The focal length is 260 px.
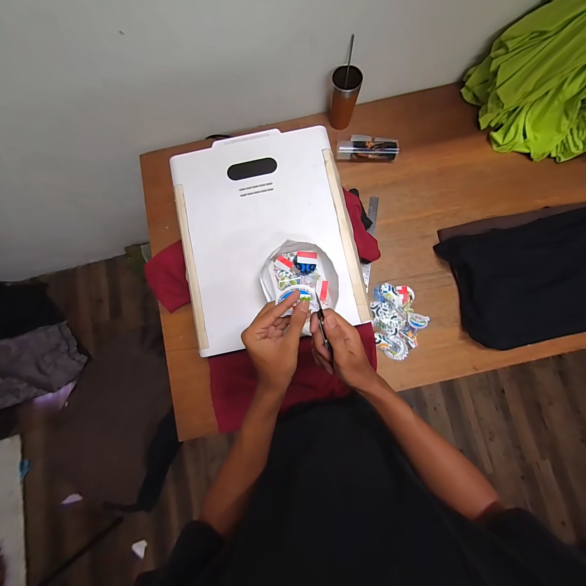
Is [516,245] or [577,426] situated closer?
[516,245]

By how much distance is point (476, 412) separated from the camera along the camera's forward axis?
1.469m

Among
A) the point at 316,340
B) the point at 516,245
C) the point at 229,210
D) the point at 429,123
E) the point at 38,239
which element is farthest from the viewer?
the point at 38,239

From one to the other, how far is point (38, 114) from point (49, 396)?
4.981 feet

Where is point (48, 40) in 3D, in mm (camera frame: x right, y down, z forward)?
(-1048, -1080, 1099)

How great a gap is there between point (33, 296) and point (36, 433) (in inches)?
32.96

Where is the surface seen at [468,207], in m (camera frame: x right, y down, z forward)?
(0.534, -0.261, 0.783)

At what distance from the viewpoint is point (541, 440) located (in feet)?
4.790

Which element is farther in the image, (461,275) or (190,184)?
(461,275)

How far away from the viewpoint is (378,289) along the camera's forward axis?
755 millimetres

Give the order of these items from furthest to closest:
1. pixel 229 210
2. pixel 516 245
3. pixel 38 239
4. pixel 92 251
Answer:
pixel 92 251
pixel 38 239
pixel 516 245
pixel 229 210

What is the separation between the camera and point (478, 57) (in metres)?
0.771

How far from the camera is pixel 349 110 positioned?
0.767m

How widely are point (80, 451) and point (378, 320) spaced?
1.115m

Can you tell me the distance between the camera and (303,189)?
0.618 metres

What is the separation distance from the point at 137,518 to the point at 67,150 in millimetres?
2028

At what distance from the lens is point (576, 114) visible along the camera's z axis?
705 millimetres

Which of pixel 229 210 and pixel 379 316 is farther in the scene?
pixel 379 316

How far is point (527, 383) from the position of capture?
1.475 metres

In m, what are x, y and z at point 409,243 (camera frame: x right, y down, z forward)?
(0.354, -0.150, 0.777)

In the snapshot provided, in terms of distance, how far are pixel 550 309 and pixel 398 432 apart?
690 millimetres

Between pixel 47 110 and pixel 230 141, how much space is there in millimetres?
1185

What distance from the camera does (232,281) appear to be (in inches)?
23.68
